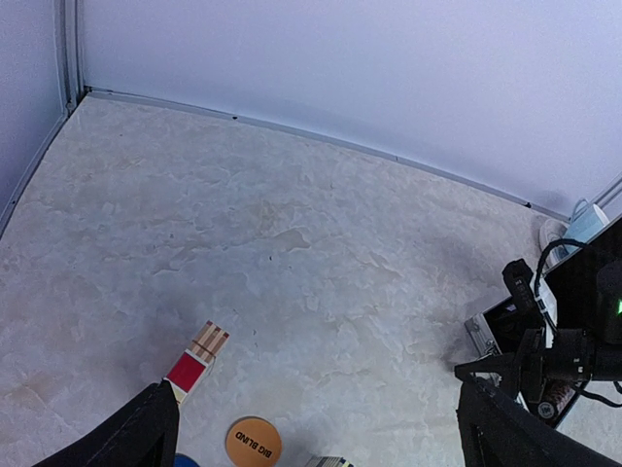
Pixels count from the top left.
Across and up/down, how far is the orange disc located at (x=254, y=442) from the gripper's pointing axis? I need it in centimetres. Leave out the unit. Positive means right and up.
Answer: [-5.1, -18.6]
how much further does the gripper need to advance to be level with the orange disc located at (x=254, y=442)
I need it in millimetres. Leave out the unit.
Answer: 89
